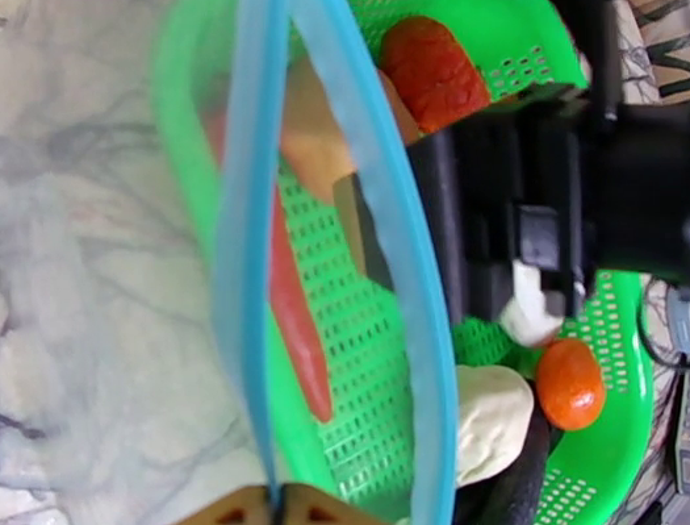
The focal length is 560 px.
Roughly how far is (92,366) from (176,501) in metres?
0.087

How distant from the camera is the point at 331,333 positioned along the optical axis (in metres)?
0.317

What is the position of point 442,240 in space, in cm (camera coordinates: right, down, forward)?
(3.0, -0.7, 16.7)

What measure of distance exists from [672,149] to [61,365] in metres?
0.281

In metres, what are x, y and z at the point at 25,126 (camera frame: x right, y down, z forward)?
(-0.167, -0.071, 0.249)

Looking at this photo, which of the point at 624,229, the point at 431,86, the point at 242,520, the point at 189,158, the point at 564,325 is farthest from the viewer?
the point at 564,325

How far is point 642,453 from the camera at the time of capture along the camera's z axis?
34.6cm

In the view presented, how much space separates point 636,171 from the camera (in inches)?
5.87

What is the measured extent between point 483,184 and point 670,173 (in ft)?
0.204

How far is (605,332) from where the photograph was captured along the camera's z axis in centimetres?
36.2

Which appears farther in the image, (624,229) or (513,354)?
(513,354)

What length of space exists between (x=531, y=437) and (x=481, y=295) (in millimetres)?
204

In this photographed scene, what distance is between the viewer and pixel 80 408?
0.829ft

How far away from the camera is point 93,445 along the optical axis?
9.97 inches

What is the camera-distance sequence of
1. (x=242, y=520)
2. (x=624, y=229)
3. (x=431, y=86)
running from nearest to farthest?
(x=242, y=520) < (x=624, y=229) < (x=431, y=86)

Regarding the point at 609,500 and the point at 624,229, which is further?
the point at 609,500

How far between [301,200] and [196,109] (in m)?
0.108

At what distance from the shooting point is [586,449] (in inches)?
14.29

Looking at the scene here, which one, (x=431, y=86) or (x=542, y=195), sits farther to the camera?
(x=431, y=86)

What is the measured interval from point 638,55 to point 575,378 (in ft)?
1.469

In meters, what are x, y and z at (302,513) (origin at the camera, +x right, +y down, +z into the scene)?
(-0.006, 0.039, 0.080)

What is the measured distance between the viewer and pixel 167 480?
0.268 metres

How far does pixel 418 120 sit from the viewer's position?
0.982ft
